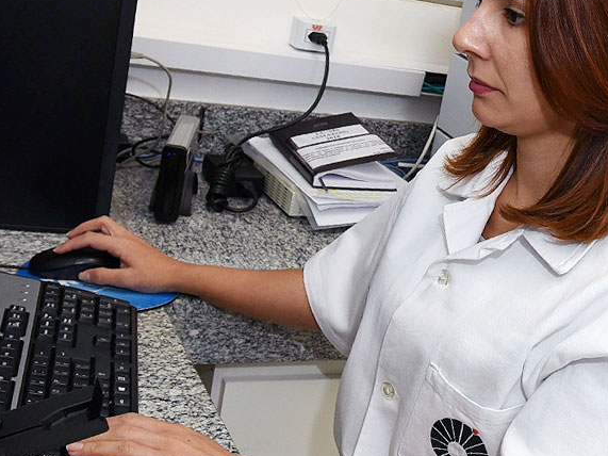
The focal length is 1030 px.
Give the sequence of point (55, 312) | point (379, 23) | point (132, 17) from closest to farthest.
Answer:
point (55, 312)
point (132, 17)
point (379, 23)

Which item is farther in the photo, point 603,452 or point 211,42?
point 211,42

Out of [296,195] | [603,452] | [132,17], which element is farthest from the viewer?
[296,195]

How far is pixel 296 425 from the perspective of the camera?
1526 mm

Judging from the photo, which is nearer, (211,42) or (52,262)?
(52,262)

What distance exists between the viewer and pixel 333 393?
1.54m

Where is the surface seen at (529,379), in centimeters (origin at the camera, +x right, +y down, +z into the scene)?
(20, 13, 87)

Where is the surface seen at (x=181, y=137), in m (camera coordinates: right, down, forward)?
(-0.16, -0.12, 1.43)

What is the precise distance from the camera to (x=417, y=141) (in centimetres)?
188

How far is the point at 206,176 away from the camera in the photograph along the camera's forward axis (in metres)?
1.62

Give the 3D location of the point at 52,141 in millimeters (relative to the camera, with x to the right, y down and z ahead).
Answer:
(-299, -105, 1293)

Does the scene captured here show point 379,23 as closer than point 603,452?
No

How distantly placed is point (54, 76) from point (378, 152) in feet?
1.72

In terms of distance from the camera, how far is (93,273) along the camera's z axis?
1188 mm

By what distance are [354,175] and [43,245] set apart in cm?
47

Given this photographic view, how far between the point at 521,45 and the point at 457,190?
0.22 metres

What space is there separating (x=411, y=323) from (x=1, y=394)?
14.2 inches

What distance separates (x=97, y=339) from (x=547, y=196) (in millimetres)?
445

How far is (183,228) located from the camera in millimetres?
1425

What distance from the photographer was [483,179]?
3.45 ft

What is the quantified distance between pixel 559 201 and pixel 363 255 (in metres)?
0.32

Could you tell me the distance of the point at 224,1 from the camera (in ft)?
5.78

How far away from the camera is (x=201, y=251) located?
1.35 m
